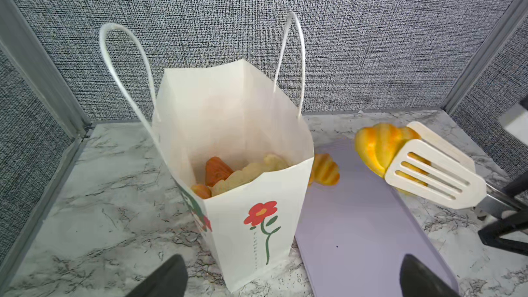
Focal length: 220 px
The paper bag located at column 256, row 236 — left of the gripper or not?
Yes.
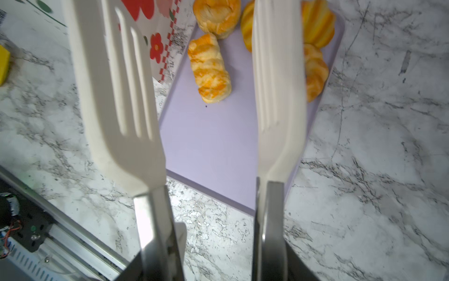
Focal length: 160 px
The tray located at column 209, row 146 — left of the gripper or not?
Yes.
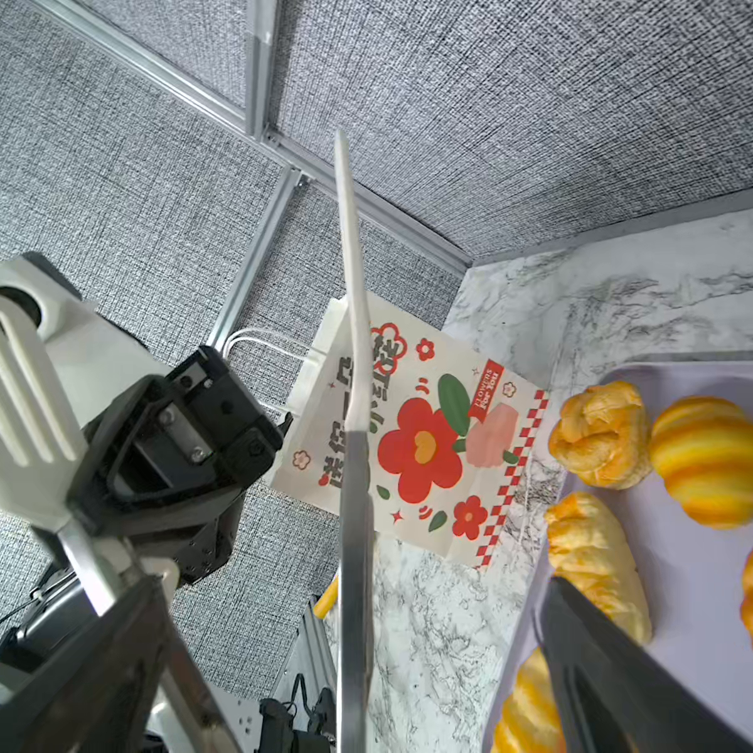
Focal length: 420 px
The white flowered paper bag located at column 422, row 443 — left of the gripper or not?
No.
